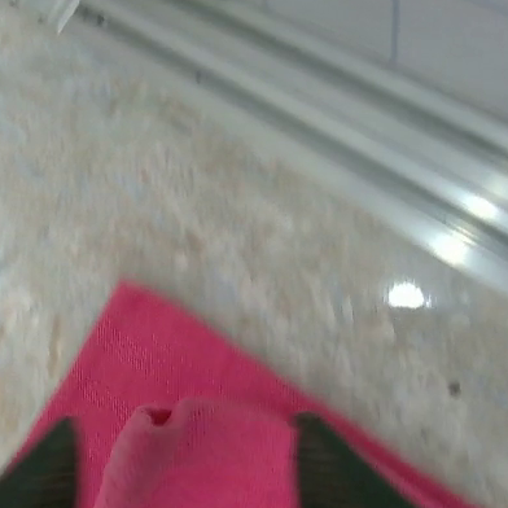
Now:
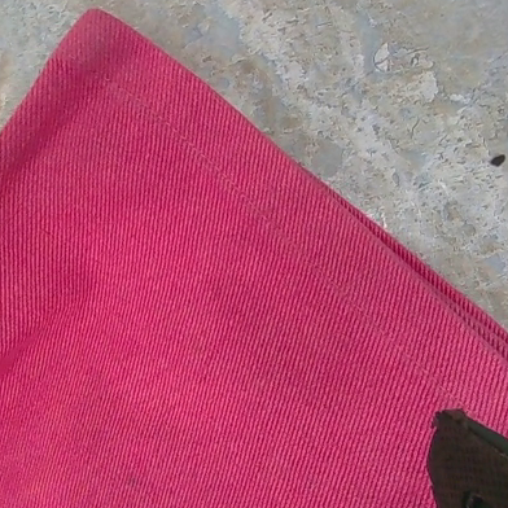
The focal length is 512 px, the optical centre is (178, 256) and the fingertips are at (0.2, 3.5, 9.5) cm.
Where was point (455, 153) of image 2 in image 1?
[419, 386]
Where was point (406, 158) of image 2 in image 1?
[381, 392]
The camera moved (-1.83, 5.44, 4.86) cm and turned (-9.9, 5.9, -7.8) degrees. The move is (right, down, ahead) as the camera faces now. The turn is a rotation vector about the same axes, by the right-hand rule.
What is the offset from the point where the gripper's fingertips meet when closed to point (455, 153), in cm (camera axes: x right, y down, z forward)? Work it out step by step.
In image 1: (419, 386)
Lens distortion: small
Corrected for the turn = (419, 386) rotated by (9.9, -5.9, 7.8) degrees = (339, 317)
Shift in y = 317 - 153 = 164 px
Pixels from centre = 317 - 256 = 61 px
Depth = (focal length * move down - pixels from centre * move ahead) / shift = (512 * 5.44 - 61 * 4.86) / 164 = (2785.28 - 296.46) / 164 = 2488.82 / 164 = 15.2 cm
Right of the camera = (x - centre x) * depth / focal length = (455 - 178) * 15.2 / 512 = 8.2 cm
Down from the camera = (y - centre y) * depth / focal length = (153 - 256) * 15.2 / 512 = -3.1 cm
Offset = (right, down, depth) - fingertips = (8.2, -3.1, 15.2) - (0.2, 3.5, 9.5) = (8.0, -6.6, 5.7) cm
If I closed now, would that point be between the fingertips? no
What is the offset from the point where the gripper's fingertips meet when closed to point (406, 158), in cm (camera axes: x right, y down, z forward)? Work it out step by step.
In image 1: (381, 392)
Lens distortion: small
Corrected for the turn = (381, 392) rotated by (9.9, -5.9, 7.8) degrees = (304, 319)
Shift in y = 319 - 158 = 161 px
Pixels from centre = 319 - 256 = 63 px
Depth = (focal length * move down - pixels from centre * move ahead) / shift = (512 * 5.44 - 63 * 4.86) / 161 = (2785.28 - 306.18) / 161 = 2479.1 / 161 = 15.4 cm
Right of the camera = (x - centre x) * depth / focal length = (406 - 178) * 15.4 / 512 = 6.9 cm
Down from the camera = (y - centre y) * depth / focal length = (158 - 256) * 15.4 / 512 = -2.9 cm
Offset = (right, down, depth) - fingertips = (6.9, -2.9, 15.4) - (0.2, 3.5, 9.5) = (6.7, -6.4, 5.9) cm
If I closed now, would that point be between the fingertips? no
